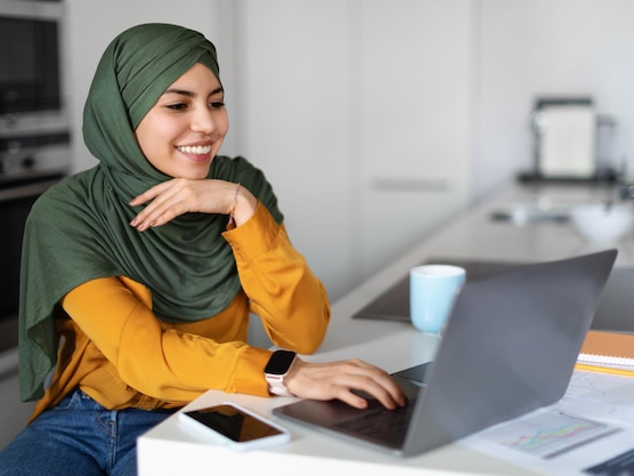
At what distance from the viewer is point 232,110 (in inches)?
166

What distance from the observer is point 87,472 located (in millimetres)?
1575

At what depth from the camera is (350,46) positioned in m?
4.11

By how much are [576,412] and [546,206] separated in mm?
2051

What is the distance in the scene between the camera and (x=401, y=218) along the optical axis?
4189 mm

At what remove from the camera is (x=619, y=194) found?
3354mm

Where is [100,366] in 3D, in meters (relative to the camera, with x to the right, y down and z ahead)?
(-0.39, 0.23, 1.66)

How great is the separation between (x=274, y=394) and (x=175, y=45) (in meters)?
0.67

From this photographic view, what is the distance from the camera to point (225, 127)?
5.59 feet

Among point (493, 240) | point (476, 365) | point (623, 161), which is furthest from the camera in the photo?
point (623, 161)

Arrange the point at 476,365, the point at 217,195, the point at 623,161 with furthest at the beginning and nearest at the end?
the point at 623,161
the point at 217,195
the point at 476,365

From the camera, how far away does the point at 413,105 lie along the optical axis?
409cm

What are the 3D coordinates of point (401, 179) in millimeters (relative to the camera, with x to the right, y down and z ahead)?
(384, -263, 4166)

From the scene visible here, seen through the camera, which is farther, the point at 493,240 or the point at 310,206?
the point at 310,206

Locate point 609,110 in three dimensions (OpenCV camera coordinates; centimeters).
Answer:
(124, -54, 392)

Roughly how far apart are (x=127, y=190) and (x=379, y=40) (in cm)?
260

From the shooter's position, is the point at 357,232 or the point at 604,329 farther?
the point at 357,232

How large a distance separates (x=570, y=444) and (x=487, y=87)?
3073 millimetres

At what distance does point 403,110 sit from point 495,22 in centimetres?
54

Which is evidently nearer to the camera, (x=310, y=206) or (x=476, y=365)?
(x=476, y=365)

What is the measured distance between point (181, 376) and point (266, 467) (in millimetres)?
368

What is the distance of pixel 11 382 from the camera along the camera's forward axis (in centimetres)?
262

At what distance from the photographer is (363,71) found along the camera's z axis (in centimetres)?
411
